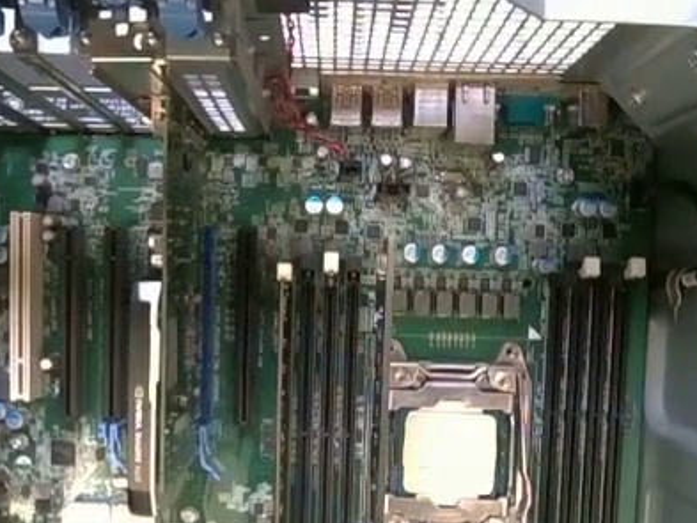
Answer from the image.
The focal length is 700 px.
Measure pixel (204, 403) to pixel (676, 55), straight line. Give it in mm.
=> roughly 227 millimeters
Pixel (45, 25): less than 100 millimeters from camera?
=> no
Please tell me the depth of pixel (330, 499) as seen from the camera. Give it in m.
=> roughly 0.318 meters
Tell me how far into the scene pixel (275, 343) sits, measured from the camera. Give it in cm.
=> roughly 32.4 centimeters
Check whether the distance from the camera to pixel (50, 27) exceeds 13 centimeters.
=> yes
